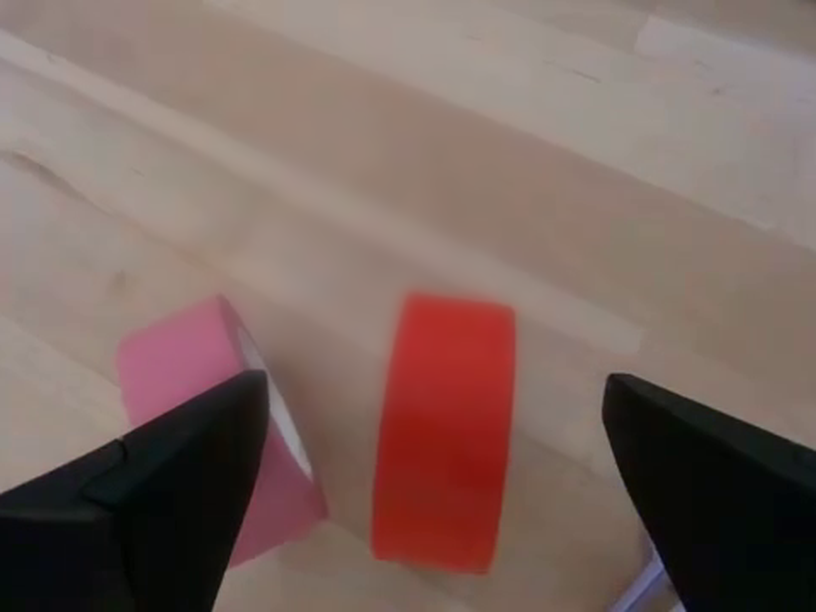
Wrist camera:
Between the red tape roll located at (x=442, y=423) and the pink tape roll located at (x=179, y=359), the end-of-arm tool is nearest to the red tape roll.
